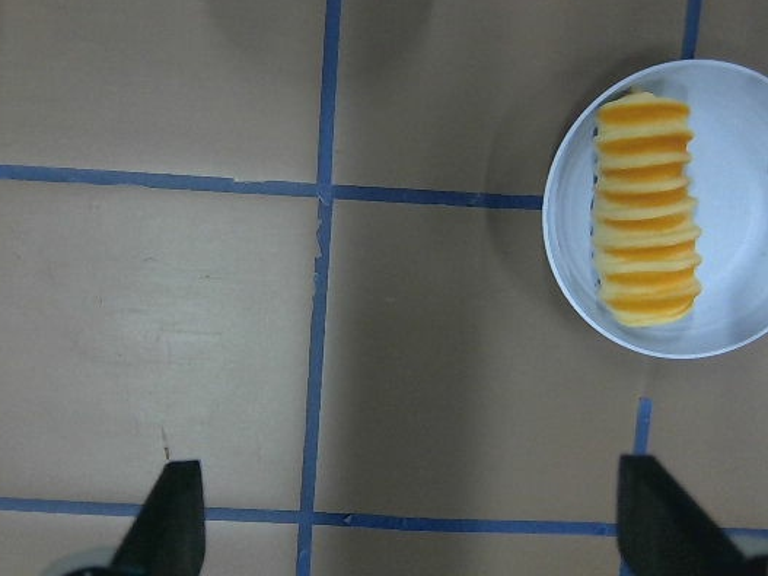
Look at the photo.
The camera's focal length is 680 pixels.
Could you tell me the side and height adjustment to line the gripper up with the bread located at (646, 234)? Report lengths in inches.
right 6.8, then up 0.9
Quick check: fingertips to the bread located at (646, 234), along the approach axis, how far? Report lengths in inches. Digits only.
11.0
